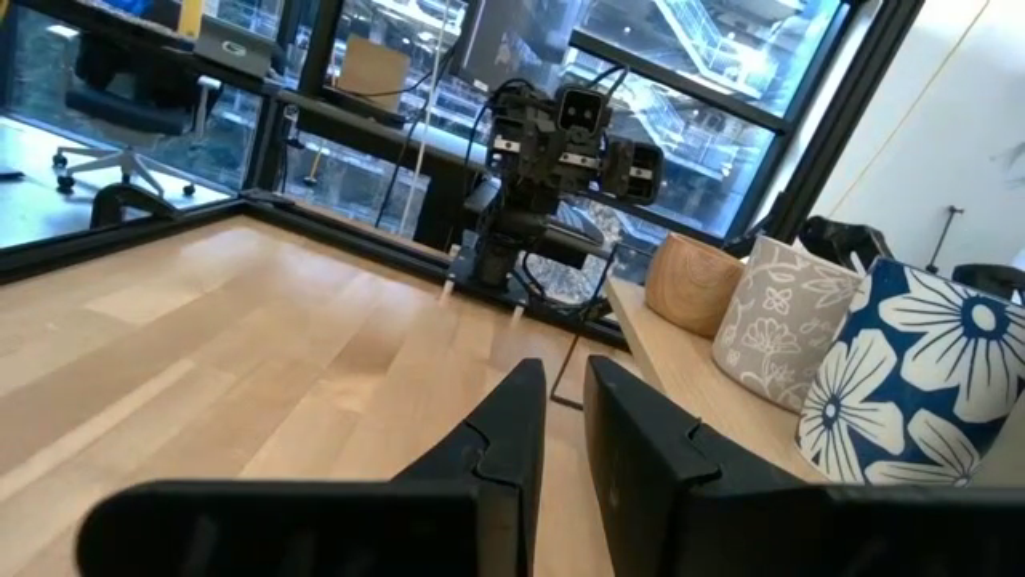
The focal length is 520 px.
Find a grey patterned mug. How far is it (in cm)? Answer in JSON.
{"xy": [795, 290], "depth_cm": 31.3}
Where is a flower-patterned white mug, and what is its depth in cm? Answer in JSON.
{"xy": [913, 395], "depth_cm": 22.7}
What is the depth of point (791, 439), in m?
0.28
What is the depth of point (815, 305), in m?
0.31
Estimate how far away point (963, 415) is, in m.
0.22
